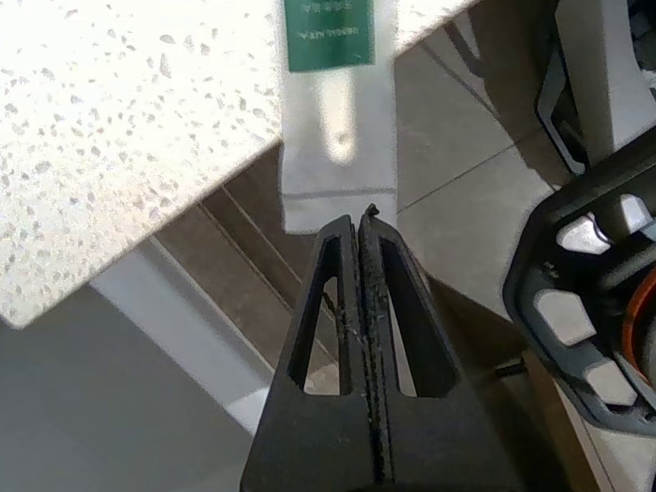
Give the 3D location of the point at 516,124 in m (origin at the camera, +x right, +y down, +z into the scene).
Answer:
(0.356, -0.231, 1.031)

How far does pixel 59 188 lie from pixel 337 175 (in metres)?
0.109

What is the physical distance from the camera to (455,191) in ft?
3.592

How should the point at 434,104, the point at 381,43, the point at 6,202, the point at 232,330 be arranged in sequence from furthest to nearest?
the point at 434,104 → the point at 232,330 → the point at 6,202 → the point at 381,43

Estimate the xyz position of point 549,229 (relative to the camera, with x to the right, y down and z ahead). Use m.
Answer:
(0.092, -0.007, 0.225)

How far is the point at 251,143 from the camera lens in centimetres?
19.1

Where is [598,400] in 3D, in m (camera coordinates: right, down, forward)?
(0.133, 0.076, 0.264)

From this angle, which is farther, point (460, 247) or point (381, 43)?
point (460, 247)

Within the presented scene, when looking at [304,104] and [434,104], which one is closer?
[304,104]

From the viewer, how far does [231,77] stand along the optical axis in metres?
0.181

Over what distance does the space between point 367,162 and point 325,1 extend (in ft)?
0.171

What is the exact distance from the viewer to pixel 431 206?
3.643 feet

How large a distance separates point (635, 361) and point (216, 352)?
37.5 centimetres

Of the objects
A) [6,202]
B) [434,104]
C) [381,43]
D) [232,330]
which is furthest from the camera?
[434,104]

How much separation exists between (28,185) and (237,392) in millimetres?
371

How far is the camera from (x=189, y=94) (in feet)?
0.604

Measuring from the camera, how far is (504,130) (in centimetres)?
103.6

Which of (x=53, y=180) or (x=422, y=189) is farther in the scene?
(x=422, y=189)

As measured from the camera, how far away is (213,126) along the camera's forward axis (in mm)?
189

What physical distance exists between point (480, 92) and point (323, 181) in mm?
904

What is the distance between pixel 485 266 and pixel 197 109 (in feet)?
3.501

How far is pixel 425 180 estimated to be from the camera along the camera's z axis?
42.76 inches

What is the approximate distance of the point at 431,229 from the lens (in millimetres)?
1134
